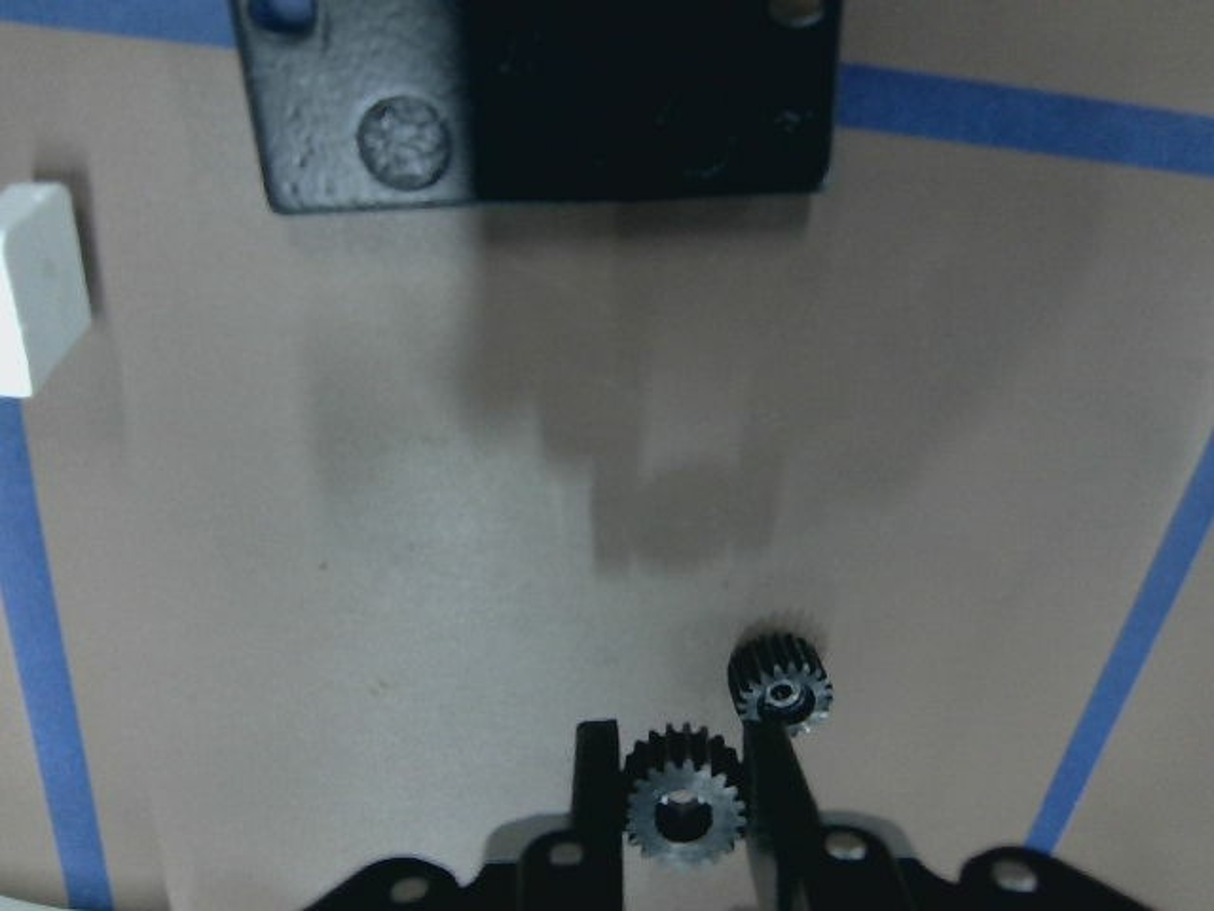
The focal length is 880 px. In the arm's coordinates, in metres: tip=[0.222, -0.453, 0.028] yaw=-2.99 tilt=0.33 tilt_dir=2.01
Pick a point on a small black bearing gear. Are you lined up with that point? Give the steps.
Small black bearing gear: at (681, 817)
Going straight down, the gripper lands at: (680, 774)
Offset right in the picture ≈ -0.002 m
Offset up in the picture ≈ 0.000 m
Picture right, in the arm's axes = (cos(yaw), sin(yaw)) = (cos(-2.99), sin(-2.99)) = (-0.989, -0.151)
Picture up, in the arm's axes = (-sin(yaw), cos(yaw)) = (0.151, -0.989)
Move = offset right * picture right + offset up * picture up = -0.002 * (-0.989, -0.151) + 0.000 * (0.151, -0.989) = (0.002, 0.000) m
Goal = tip + move = (0.222, -0.453) + (0.002, 0.000) = (0.224, -0.453) m
Length of the move = sqrt(0.002^2 + 0.000^2) = 0.002 m
Lined up (within 0.02 m)? 0.002 < 0.02, so yes
